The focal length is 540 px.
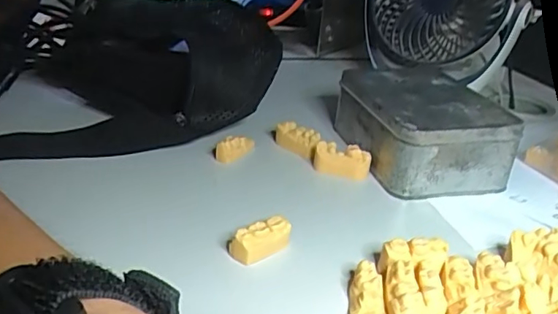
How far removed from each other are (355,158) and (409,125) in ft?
0.161

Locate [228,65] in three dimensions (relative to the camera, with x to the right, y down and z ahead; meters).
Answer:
(-0.037, -0.068, 0.395)

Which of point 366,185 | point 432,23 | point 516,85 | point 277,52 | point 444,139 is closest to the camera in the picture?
point 444,139

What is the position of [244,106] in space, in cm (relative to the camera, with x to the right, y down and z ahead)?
(-2.6, -3.8, 40.0)

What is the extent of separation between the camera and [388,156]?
36.0 centimetres

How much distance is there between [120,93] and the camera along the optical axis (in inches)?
16.02

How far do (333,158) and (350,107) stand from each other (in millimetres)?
57

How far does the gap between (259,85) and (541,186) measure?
21.9cm

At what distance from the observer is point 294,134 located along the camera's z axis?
40.2cm

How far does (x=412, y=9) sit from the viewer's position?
0.523m

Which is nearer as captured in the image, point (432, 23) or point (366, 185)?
point (366, 185)

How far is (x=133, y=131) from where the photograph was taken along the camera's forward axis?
37.5 cm

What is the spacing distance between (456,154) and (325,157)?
0.088 meters

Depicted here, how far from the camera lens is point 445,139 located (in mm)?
342

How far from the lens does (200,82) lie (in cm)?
38.8

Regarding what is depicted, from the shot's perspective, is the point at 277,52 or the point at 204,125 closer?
the point at 204,125

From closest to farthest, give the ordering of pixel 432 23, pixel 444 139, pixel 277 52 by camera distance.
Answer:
pixel 444 139 < pixel 277 52 < pixel 432 23

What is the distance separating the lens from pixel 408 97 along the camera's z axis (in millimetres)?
390

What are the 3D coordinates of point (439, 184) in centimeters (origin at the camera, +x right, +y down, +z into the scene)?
(10.7, 1.8, 35.8)

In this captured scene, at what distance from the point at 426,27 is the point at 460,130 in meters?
0.207

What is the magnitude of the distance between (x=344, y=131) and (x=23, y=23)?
280 millimetres

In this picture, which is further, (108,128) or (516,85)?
(516,85)

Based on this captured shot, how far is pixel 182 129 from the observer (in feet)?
1.292
